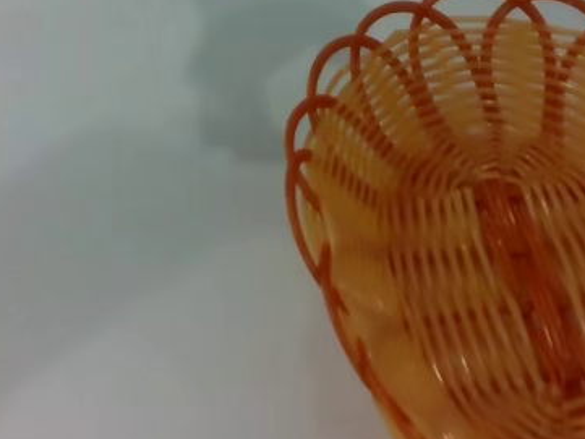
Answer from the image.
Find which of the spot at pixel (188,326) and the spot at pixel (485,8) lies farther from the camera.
spot at pixel (485,8)

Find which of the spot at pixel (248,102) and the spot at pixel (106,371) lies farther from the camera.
spot at pixel (248,102)

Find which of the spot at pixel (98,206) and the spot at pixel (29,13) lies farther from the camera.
spot at pixel (29,13)

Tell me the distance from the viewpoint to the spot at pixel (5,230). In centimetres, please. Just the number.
35.4

